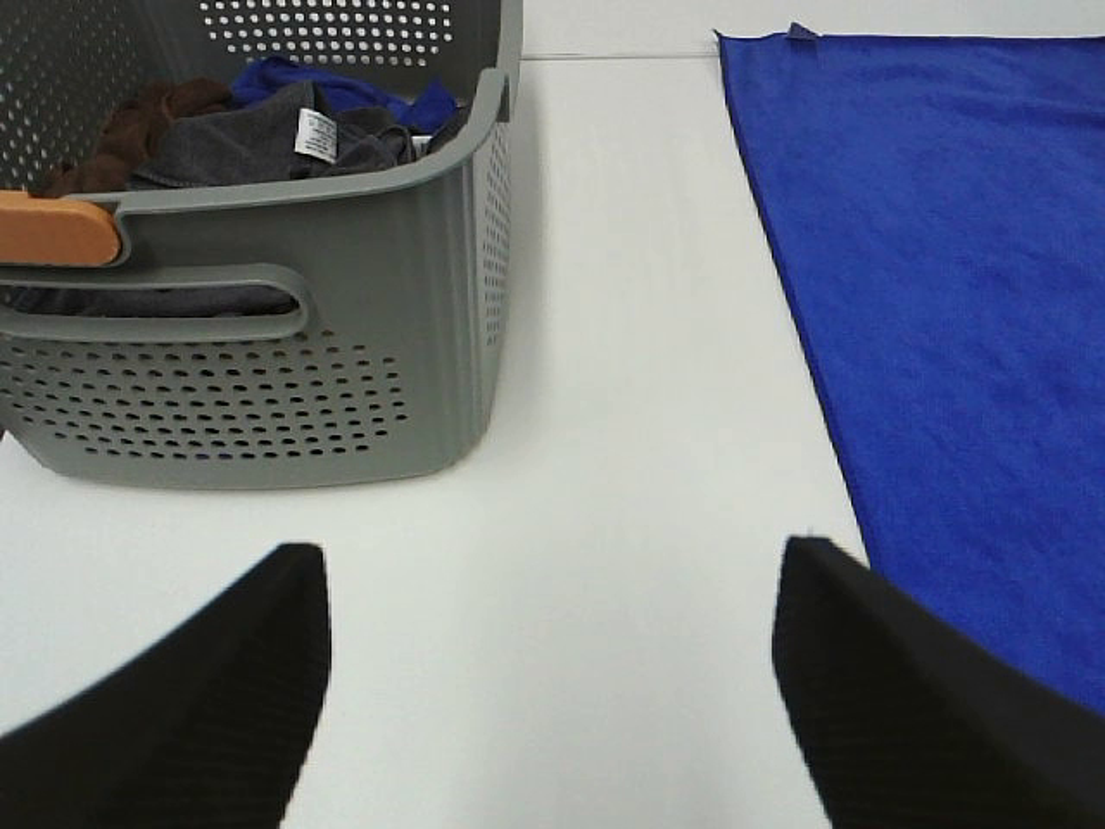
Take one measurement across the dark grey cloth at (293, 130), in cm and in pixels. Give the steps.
Physical size ≈ 14.0 cm
Endpoints: (160, 144), (394, 121)
Size in the image = sqrt((394 - 160)^2 + (144 - 121)^2) = 235 px
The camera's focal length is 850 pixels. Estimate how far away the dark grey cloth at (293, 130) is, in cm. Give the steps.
Depth = focal length * physical size / size in the image = 850 * 14.0 / 235 = 50.6 cm
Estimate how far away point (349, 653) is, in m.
0.369
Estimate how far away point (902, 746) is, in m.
0.085
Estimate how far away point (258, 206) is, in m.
0.275
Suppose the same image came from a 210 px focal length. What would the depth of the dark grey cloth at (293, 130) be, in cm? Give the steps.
Depth = focal length * physical size / size in the image = 210 * 14.0 / 235 = 12.5 cm
